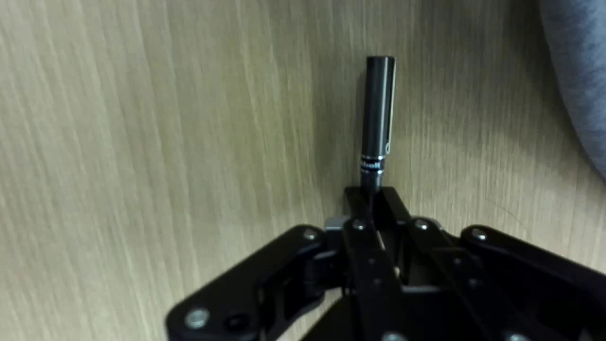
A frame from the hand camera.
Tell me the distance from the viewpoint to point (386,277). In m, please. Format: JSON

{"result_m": 0.092}

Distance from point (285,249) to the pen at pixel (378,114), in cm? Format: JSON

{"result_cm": 6.9}

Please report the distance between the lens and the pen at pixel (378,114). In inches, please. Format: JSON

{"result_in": 5.6}

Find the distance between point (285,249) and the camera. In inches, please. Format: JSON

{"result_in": 4.4}

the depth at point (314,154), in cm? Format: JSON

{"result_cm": 16.5}

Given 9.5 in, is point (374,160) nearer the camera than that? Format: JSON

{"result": true}

